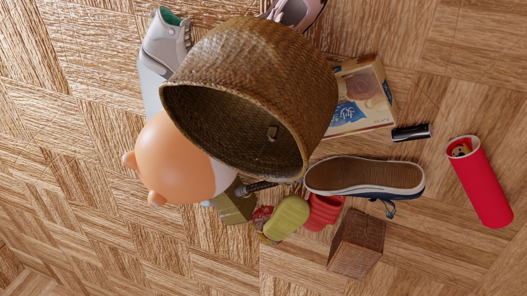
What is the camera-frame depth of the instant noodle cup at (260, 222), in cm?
121.9
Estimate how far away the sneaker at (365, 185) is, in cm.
94.6
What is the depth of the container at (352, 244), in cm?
108.6
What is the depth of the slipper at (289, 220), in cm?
110.0
